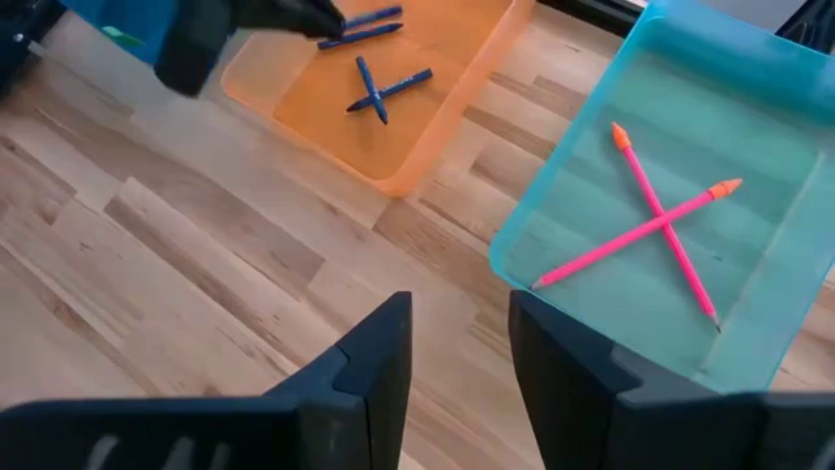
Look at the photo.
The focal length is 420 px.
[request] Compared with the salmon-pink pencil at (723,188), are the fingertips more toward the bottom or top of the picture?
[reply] Bottom.
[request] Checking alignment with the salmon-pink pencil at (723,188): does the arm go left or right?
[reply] Right.
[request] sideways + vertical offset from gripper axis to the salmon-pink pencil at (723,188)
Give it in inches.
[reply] Right: 8.9 in / down: 1.0 in.
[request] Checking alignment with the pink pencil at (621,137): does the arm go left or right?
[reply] Right.
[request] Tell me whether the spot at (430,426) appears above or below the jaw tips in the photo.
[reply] Below.
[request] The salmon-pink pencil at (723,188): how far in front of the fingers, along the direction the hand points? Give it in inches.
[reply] 9.2 in.
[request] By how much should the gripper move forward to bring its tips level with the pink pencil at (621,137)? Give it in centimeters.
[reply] 27.0 cm.
